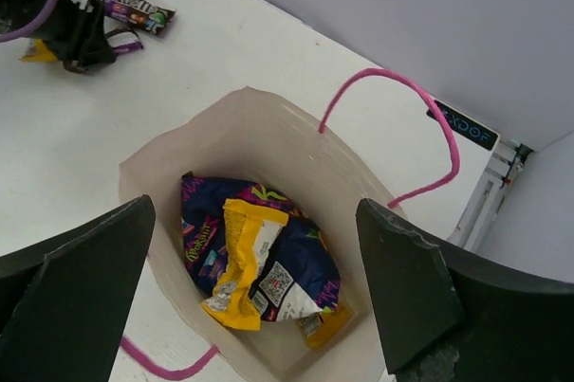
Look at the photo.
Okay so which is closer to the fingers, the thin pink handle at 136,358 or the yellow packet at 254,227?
the yellow packet
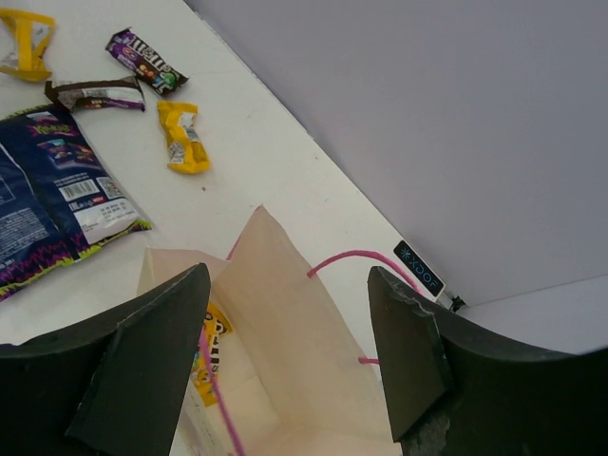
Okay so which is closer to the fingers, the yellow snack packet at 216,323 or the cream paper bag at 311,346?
the cream paper bag
